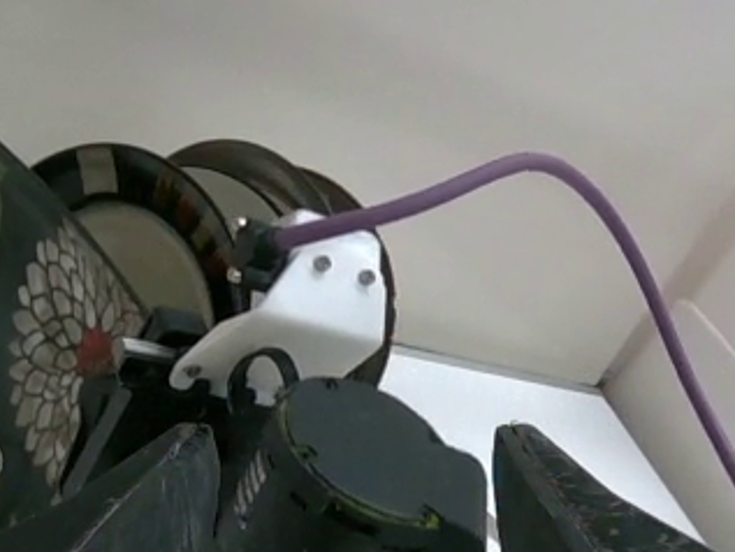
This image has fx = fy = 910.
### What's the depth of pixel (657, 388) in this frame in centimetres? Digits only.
108.9

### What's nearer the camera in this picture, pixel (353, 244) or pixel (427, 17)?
pixel (353, 244)

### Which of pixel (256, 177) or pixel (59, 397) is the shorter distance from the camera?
pixel (59, 397)

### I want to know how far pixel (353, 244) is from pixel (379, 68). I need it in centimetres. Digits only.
48.2

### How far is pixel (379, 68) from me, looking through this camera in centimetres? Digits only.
77.9

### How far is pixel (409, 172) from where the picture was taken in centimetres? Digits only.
85.4

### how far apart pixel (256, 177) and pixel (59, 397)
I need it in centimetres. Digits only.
17.3

